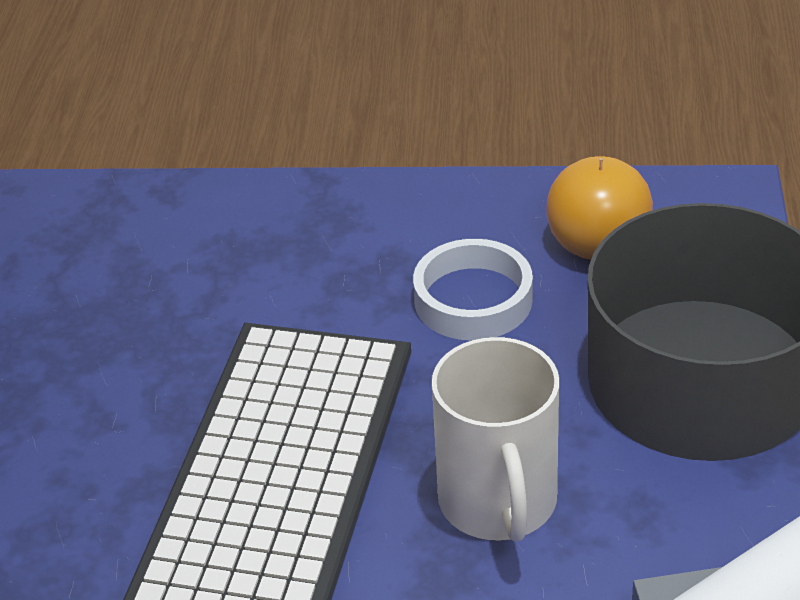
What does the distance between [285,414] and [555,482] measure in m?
0.203

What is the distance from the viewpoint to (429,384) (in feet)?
4.055

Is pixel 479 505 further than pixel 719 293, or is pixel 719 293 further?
pixel 719 293

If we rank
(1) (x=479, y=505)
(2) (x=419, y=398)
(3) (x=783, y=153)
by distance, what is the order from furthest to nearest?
(3) (x=783, y=153), (2) (x=419, y=398), (1) (x=479, y=505)

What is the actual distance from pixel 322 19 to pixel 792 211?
3.140ft

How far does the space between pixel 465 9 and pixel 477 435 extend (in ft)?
6.845

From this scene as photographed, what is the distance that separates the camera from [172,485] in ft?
3.852

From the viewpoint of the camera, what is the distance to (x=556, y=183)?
1307mm

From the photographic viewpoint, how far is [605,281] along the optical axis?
4.015 feet

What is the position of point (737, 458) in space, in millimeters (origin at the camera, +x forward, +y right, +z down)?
(1166, 234, 110)

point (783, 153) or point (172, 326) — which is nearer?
point (172, 326)

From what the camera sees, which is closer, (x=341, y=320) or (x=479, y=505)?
(x=479, y=505)

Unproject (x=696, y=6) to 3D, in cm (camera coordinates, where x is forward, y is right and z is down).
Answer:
(302.0, 53.2, -52.7)

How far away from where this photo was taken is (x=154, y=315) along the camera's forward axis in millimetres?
1309

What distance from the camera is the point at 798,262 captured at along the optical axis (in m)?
1.208

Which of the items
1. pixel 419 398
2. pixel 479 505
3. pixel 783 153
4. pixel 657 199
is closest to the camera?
pixel 479 505

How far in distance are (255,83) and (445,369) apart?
187.6 centimetres

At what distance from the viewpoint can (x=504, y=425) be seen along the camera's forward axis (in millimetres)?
1050

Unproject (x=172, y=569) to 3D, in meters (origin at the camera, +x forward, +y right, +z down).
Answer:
(1.096, -0.148, 0.176)

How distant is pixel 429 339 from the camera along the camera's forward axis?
127.2cm

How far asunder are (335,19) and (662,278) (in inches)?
73.89

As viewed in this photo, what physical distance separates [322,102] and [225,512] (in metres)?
1.788

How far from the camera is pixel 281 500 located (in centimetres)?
113.6
